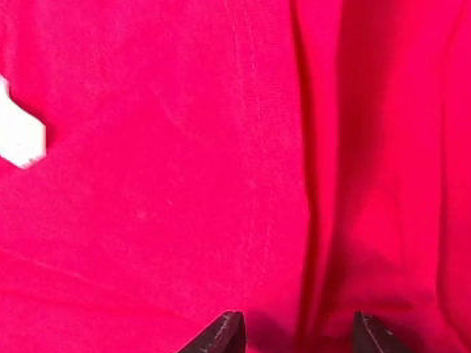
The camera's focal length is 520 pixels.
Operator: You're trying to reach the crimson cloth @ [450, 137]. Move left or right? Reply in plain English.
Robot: Right, no doubt.
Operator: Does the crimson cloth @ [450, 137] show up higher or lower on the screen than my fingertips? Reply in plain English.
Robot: The crimson cloth @ [450, 137] is higher in the frame.
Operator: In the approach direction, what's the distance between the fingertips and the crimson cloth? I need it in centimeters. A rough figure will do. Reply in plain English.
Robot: Around 3 cm forward.
